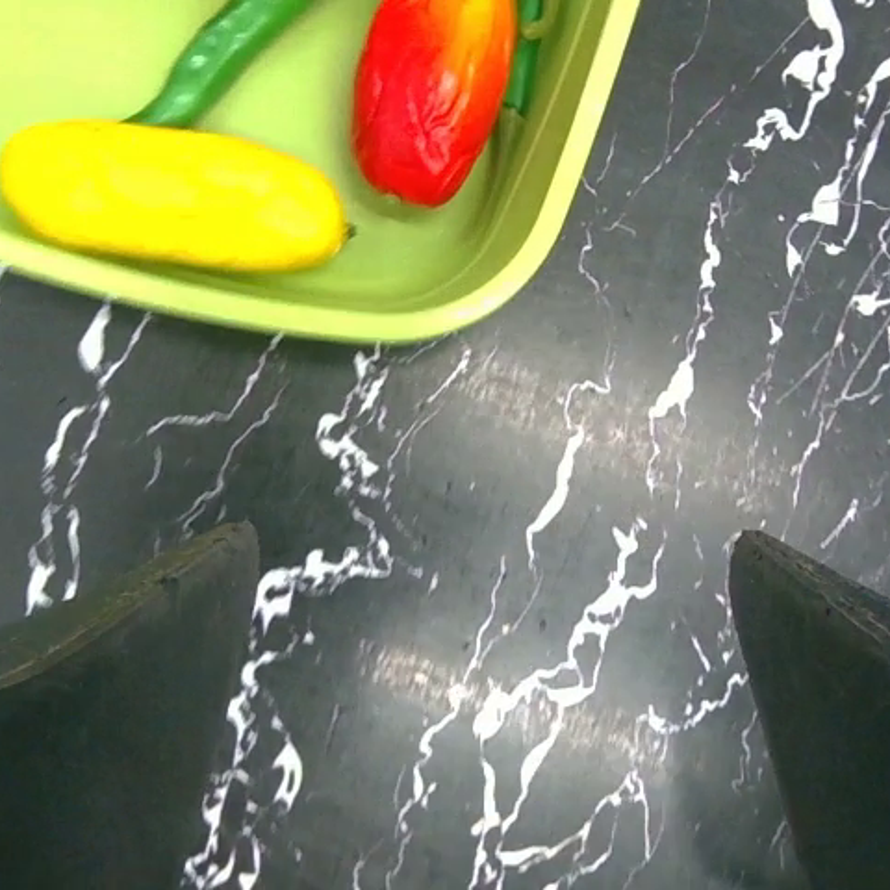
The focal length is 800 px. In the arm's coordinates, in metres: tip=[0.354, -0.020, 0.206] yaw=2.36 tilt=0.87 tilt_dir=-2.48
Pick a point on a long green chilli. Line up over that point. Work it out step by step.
Long green chilli: at (247, 41)
Spot straight below the gripper: (428, 488)
Offset right in the image ≈ -0.071 m
Offset up in the image ≈ 0.173 m
Image right, in the arm's axes = (cos(yaw), sin(yaw)) = (cos(2.36), sin(2.36)) = (-0.710, 0.704)
Image up, in the arm's axes = (-sin(yaw), cos(yaw)) = (-0.704, -0.710)
Move = offset right × image right + offset up × image up = -0.071 × (-0.710, 0.704) + 0.173 × (-0.704, -0.710) = (-0.071, -0.173) m
Goal = tip + move = (0.354, -0.020) + (-0.071, -0.173) = (0.283, -0.193) m
Distance to move = √((-0.071)² + (-0.173)²) = 0.187 m
Already lined up (within 0.02 m)? 0.187 ≥ 0.02, so no
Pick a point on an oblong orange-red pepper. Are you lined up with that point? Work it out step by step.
Oblong orange-red pepper: at (432, 73)
Spot straight below the gripper: (428, 488)
Offset right in the image ≈ -0.003 m
Offset up in the image ≈ 0.151 m
Image right, in the arm's axes = (cos(yaw), sin(yaw)) = (cos(2.36), sin(2.36)) = (-0.710, 0.704)
Image up, in the arm's axes = (-sin(yaw), cos(yaw)) = (-0.704, -0.710)
Move = offset right × image right + offset up × image up = -0.003 × (-0.710, 0.704) + 0.151 × (-0.704, -0.710) = (-0.104, -0.109) m
Goal = tip + move = (0.354, -0.020) + (-0.104, -0.109) = (0.250, -0.129) m
Distance to move = √((-0.104)² + (-0.109)²) = 0.151 m
Lined up (within 0.02 m)? 0.151 ≥ 0.02, so no
